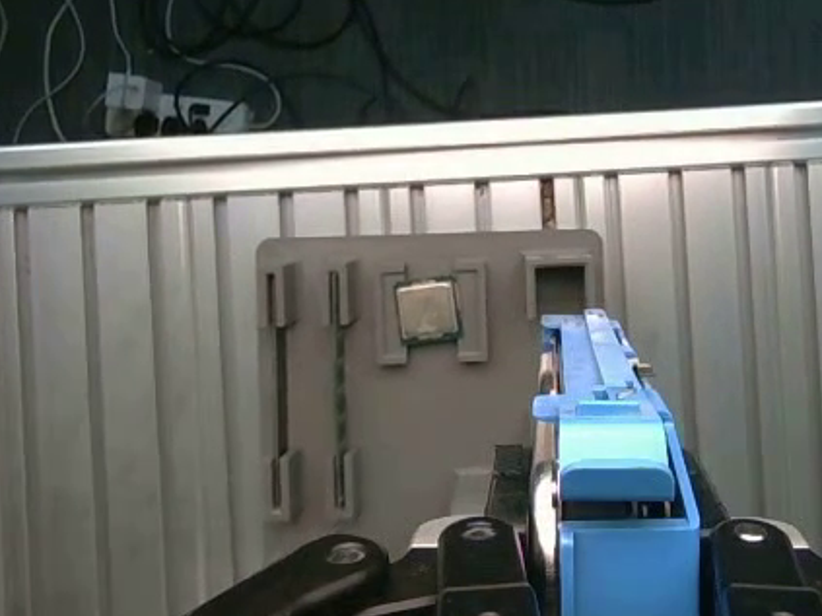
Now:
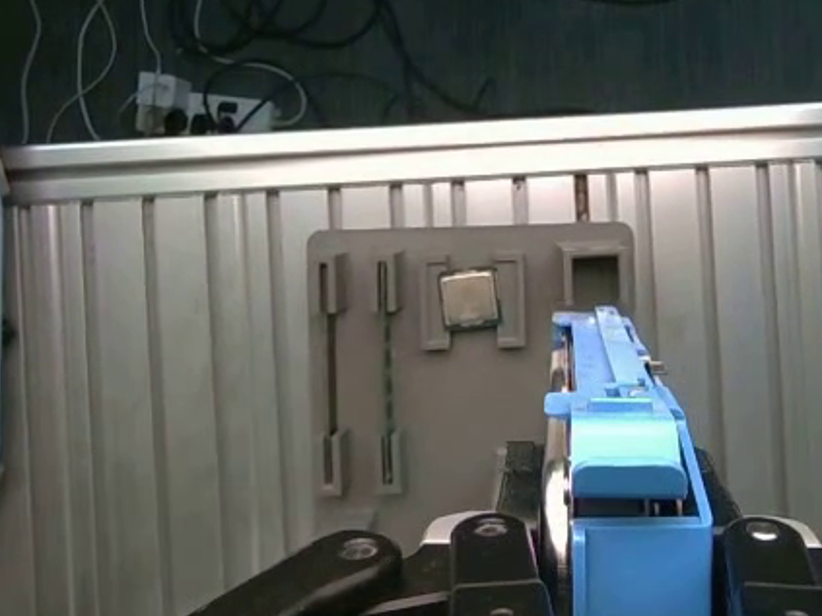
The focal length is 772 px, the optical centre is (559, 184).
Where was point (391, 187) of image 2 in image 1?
[346, 192]
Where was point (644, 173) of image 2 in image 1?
[613, 178]
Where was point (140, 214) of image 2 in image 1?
[79, 222]
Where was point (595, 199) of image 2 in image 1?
[562, 204]
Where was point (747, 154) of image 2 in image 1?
[723, 157]
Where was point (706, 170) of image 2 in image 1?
[679, 173]
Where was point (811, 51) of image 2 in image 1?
[796, 52]
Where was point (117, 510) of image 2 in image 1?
[53, 537]
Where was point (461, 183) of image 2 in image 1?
[420, 188]
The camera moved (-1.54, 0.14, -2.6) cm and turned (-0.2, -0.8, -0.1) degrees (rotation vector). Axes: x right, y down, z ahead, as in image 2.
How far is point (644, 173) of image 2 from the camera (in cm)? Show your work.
Same point in image 1: (613, 178)
Lens distortion: small
With the camera's turn undone = (613, 178) rotated by (0.2, 0.8, 0.1) degrees = (624, 175)
Parallax in x = 624 - 644 = -20 px
Pixels from centre = 624 - 559 = 65 px
Depth = (focal length * move right - pixels from centre * move ahead) / parallax = (772 * (-1.54) - 65 * (-2.6)) / (-20) = (-1188.88 - (-169)) / (-20) = -1019.88 / (-20) = 51.0 cm
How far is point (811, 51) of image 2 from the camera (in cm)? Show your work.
Same point in image 1: (796, 52)
Lens distortion: small
With the camera's turn undone = (796, 52) rotated by (0.2, 0.8, 0.1) degrees = (808, 49)
Parallax in x = 808 - 811 = -3 px, too small to triangulate
Depth ~ 135.8 cm
